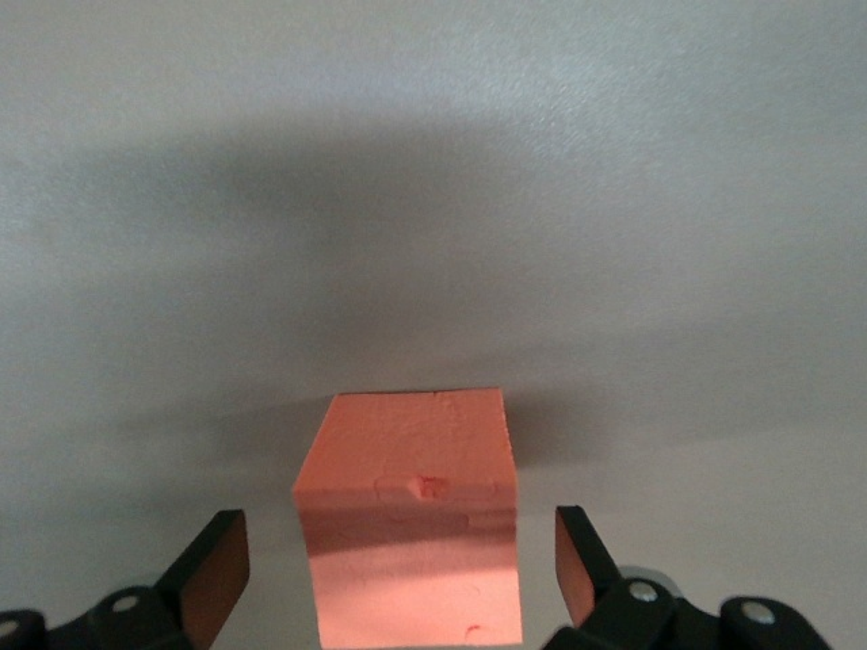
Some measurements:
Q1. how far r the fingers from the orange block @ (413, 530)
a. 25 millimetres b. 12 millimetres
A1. a

